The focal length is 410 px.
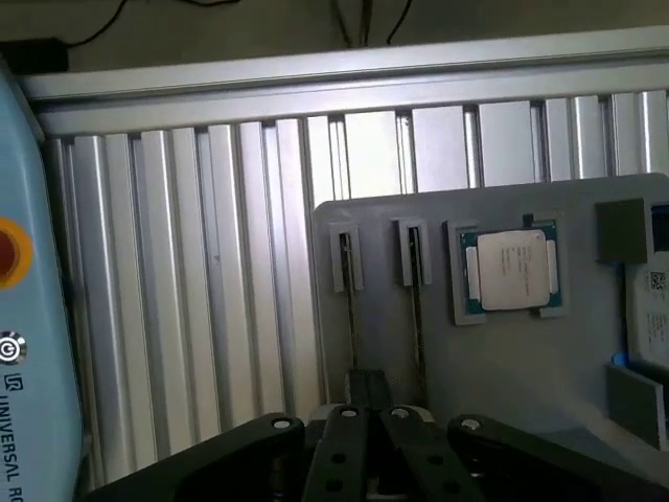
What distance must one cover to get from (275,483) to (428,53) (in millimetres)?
234

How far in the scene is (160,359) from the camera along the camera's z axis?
246 millimetres

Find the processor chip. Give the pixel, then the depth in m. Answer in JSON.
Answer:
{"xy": [511, 270], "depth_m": 0.221}

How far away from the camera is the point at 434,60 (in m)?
0.239

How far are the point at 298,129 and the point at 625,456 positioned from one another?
271 mm

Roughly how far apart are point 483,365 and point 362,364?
0.230 ft

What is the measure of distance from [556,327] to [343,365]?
125 mm

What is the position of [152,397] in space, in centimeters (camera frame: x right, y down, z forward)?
(-10.9, 8.6, 24.6)

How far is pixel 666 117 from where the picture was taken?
0.241m

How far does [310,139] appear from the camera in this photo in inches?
9.53

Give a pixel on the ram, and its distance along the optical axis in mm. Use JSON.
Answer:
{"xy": [349, 315], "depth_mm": 235}

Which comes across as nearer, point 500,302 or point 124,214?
point 500,302

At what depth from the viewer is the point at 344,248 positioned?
0.216 meters

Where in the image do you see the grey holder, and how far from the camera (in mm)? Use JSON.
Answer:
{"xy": [522, 366], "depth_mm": 236}

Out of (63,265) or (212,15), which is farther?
(212,15)

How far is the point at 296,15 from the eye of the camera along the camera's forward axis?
109.0 centimetres

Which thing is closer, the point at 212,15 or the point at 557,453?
the point at 557,453

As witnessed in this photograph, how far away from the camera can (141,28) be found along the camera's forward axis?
110.1 centimetres

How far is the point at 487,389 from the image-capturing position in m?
0.237

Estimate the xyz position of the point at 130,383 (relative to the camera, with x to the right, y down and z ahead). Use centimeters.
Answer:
(-12.2, 7.7, 24.5)
